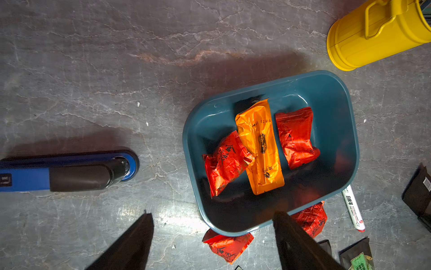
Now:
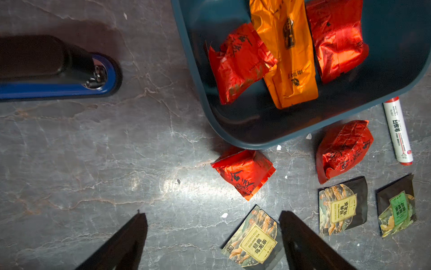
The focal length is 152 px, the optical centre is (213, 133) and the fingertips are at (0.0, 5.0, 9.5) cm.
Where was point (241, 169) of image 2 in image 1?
[224, 246]
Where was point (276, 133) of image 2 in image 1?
[251, 222]
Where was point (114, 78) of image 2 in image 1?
[134, 168]
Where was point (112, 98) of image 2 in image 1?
[130, 181]
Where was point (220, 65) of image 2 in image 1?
[212, 173]
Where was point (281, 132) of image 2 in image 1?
[256, 218]
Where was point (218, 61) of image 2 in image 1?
[211, 170]
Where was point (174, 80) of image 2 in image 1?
[178, 167]
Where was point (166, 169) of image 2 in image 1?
[165, 236]
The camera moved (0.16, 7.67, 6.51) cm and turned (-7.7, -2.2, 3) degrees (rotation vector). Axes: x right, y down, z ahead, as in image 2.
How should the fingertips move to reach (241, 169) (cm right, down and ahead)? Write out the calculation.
Match in image 1: (224, 246)
Lens distortion: small, but non-square pixels can throw off triangulation
Depth ≈ 15.2 cm
Right of the camera ≈ 2.7 cm
Down from the camera ≈ 3.4 cm
From the fingertips = (right, down, depth) - fingertips = (2.7, 3.4, 15.2) - (0.0, 5.0, 9.5) = (2.7, -1.6, 5.7) cm
Between the fingers? no
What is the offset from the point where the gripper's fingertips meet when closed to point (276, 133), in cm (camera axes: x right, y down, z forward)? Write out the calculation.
Match in image 1: (251, 222)
Lens distortion: small, but non-square pixels can throw off triangulation
Depth ≈ 14.2 cm
Right of the camera = (x - centre x) * depth / focal length = (276 - 213) * 14.2 / 152 = 5.9 cm
Down from the camera = (y - centre y) * depth / focal length = (133 - 133) * 14.2 / 152 = 0.0 cm
From the fingertips = (right, down, depth) - fingertips = (5.9, 0.0, 14.2) - (0.0, 5.0, 9.5) = (5.9, -5.0, 4.7) cm
Between the fingers? no
